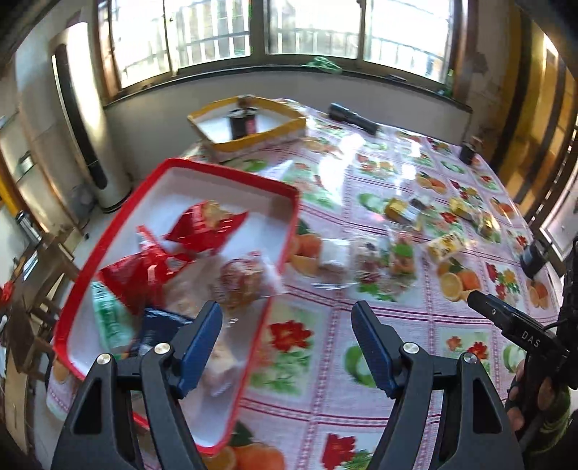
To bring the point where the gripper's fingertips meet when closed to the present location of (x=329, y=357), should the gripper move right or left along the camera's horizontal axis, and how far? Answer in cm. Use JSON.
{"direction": "right", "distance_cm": 4.2}

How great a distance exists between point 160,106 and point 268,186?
5.163ft

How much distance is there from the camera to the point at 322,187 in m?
0.339

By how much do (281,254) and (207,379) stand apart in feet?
0.443

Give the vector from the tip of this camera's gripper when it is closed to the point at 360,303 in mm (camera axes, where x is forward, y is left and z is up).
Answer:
(-25, -38, 5)

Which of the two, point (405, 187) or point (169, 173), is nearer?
point (169, 173)

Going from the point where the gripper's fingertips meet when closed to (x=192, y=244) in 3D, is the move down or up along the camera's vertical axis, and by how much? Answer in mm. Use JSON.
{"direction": "up", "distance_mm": 35}

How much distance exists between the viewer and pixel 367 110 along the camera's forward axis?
1076 mm

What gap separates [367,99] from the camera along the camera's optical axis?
102.4cm

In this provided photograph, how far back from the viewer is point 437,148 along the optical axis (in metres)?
0.519

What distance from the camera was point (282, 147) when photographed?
37.8 cm

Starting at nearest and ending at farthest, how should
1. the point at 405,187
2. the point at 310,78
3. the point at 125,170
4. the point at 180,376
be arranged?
the point at 180,376 → the point at 405,187 → the point at 310,78 → the point at 125,170

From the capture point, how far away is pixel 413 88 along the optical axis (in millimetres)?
891

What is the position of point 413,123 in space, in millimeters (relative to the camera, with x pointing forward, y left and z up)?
(1049, -778, 743)

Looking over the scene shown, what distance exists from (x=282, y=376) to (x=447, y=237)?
0.294 m

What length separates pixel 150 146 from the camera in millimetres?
1460

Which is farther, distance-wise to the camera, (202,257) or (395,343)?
(202,257)

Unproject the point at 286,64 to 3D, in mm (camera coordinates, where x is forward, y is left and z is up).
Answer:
(1002, -1, 1063)

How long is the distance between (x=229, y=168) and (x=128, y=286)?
0.186 m

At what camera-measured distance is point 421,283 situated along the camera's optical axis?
245mm

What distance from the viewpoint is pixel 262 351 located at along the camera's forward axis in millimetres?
190

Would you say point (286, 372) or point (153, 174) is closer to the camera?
point (286, 372)

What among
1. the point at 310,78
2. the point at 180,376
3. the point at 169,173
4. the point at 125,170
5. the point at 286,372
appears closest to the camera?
the point at 180,376

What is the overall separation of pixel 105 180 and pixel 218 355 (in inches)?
75.37

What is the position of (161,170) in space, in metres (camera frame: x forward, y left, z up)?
(0.265, 0.175, 0.104)

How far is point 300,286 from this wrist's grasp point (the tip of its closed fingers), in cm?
10.6

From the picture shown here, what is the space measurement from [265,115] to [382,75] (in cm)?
104.5
